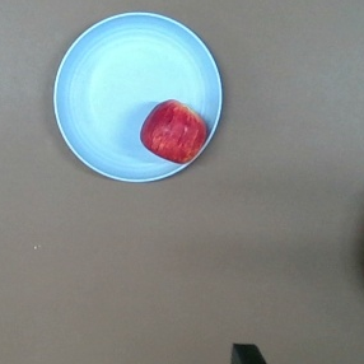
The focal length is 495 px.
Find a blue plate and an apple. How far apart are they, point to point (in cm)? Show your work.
Blue plate: pixel (111, 93), depth ≈ 60.3 cm
Apple: pixel (175, 129), depth ≈ 56.2 cm
Difference across the image ≈ 8.7 cm
Depth difference = 60.3 - 56.2 = 4.1 cm
Straight-line distance = √(difference across the image² + depth difference²) = √(8.7² + 4.1²) = 9.6 cm
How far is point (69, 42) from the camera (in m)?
0.60
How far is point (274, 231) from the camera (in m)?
0.63
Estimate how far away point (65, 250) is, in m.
0.64
